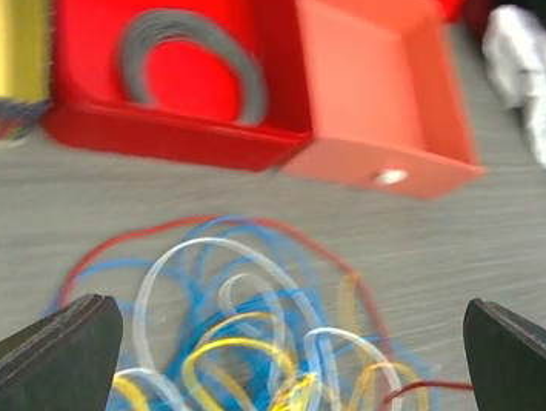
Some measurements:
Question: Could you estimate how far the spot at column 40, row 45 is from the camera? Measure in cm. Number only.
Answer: 36

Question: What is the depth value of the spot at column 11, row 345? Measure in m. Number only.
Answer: 0.11

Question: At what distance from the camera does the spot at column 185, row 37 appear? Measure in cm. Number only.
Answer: 48

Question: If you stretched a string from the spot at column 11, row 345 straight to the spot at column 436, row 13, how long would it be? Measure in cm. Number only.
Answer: 58

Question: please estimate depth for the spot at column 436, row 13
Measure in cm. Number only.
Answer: 61

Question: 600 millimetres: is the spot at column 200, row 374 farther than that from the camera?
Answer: Nope

